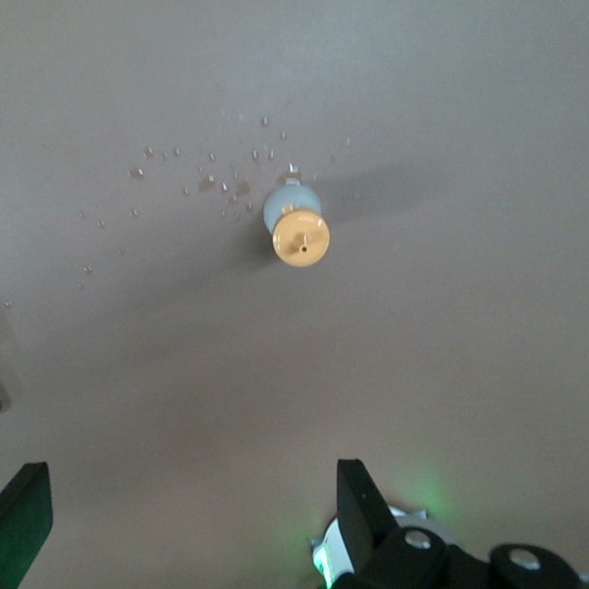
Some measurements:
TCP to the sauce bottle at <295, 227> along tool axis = 292 mm
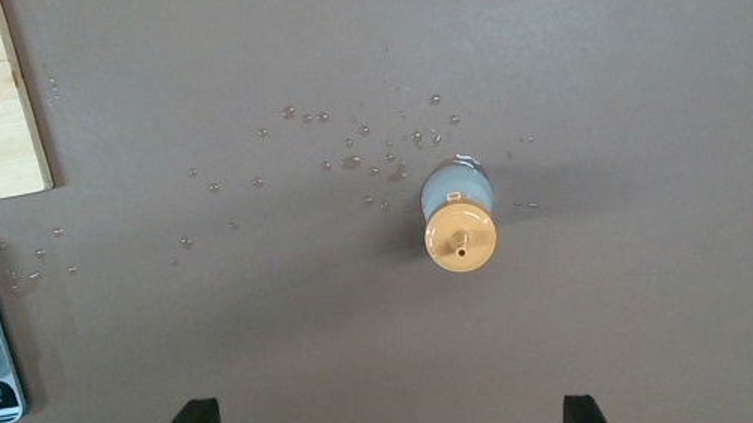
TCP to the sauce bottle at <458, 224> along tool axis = 266 mm
